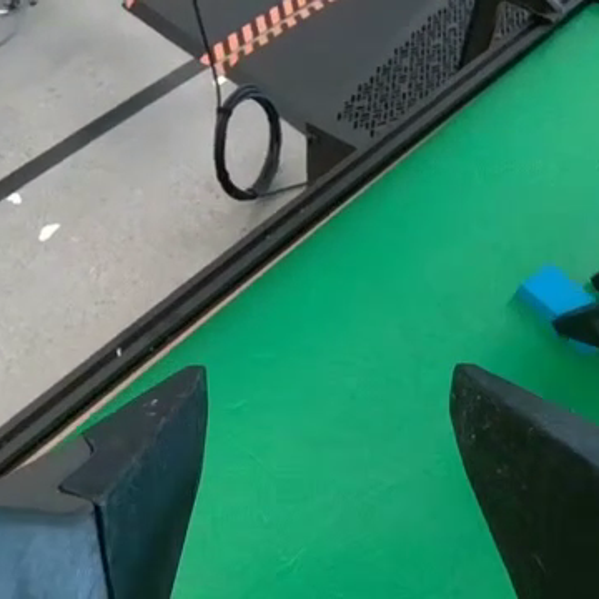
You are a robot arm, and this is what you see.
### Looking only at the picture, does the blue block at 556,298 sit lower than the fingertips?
no

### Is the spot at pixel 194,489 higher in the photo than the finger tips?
no

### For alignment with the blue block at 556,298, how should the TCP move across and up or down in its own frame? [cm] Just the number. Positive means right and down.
(+17.0, +6.1)

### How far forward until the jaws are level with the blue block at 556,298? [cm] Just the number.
23.6

